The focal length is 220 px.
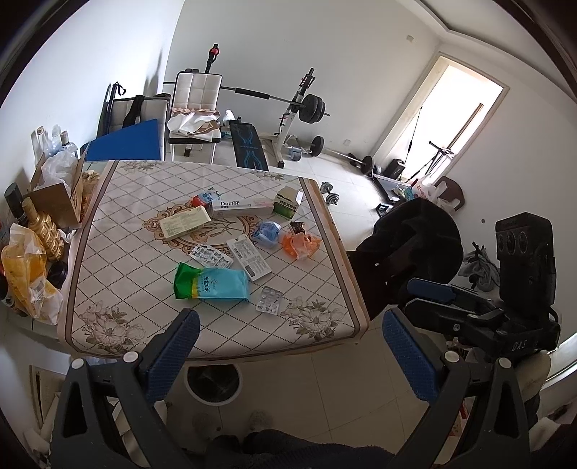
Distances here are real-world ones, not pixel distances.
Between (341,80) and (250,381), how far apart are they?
2.793m

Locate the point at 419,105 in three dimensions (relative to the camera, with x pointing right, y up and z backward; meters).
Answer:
(1.695, 1.820, -2.172)

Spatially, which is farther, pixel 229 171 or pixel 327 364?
pixel 327 364

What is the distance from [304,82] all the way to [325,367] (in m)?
2.367

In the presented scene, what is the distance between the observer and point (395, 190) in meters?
2.797

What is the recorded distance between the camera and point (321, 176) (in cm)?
243.5

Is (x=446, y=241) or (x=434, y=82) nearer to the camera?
(x=446, y=241)

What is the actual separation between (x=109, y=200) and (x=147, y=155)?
24.76 inches

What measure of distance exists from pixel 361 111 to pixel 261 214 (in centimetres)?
239.2

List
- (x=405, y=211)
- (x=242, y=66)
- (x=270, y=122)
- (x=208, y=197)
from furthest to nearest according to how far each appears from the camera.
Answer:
(x=270, y=122) > (x=242, y=66) > (x=405, y=211) > (x=208, y=197)

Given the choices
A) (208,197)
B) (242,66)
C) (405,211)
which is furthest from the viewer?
(242,66)

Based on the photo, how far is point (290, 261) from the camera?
26.62 inches

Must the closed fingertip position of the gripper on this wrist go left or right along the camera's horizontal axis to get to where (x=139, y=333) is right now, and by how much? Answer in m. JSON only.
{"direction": "left", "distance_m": 0.309}

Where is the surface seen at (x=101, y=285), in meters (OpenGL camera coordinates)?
(-0.430, -0.093, -0.368)

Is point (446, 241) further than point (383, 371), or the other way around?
point (383, 371)

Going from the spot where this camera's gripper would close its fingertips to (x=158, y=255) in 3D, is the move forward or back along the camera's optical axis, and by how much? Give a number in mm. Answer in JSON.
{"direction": "forward", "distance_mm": 349}

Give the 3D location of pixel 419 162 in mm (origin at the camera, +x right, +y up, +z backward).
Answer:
(2023, 1279, -2940)

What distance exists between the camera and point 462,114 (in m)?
2.139

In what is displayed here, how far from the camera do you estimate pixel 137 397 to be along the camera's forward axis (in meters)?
0.048

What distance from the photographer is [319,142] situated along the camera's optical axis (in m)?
2.480

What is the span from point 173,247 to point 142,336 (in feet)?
0.785

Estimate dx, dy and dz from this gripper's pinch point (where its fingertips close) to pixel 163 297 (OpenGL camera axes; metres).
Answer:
(-0.278, -0.080, -0.297)

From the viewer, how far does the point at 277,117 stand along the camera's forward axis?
2248 mm

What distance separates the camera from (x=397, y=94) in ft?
6.912

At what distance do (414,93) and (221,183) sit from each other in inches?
110.50

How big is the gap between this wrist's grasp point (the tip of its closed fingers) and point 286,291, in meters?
0.489

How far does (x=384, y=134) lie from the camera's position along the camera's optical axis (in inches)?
101.35
